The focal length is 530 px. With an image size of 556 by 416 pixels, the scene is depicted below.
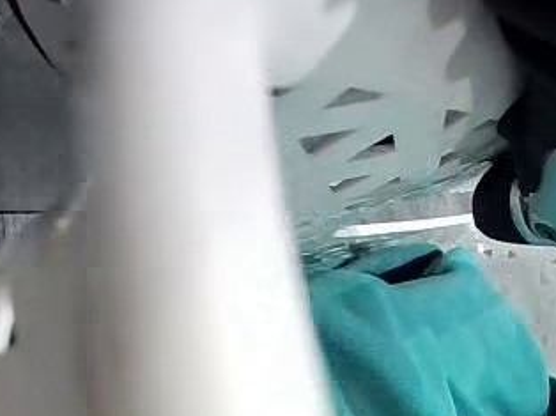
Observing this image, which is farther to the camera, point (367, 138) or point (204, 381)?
point (367, 138)

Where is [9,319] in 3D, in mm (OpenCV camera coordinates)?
(-34, 14, 74)

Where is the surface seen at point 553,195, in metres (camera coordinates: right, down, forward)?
(0.050, -0.002, 0.093)

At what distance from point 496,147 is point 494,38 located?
3.3cm

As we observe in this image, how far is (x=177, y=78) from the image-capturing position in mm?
47

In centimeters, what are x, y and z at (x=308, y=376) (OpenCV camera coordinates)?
(0.3, 1.5, 5.2)

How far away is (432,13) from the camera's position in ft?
0.196

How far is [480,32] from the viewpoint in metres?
0.065

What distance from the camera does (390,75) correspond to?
0.063 metres

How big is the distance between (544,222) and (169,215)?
8.6cm

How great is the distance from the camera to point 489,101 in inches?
3.00

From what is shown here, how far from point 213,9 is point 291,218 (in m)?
0.061

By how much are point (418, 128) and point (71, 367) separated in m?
0.052

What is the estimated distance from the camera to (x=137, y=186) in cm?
4.7

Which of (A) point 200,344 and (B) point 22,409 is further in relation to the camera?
(B) point 22,409

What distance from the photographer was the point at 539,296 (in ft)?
0.745

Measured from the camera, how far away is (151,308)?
4.6 cm

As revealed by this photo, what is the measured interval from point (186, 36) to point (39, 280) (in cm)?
3.5

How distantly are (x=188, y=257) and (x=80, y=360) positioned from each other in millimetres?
19

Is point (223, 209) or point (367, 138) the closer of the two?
point (223, 209)

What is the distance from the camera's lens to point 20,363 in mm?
72
